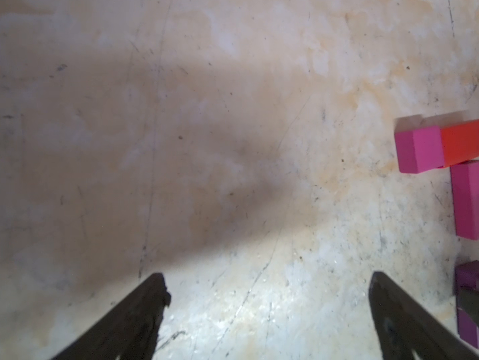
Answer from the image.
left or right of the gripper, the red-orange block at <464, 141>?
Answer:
right
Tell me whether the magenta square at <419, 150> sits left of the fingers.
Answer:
No.
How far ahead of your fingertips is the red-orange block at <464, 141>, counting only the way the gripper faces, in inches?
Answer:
4.1
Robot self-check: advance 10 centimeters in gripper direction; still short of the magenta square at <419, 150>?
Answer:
No.
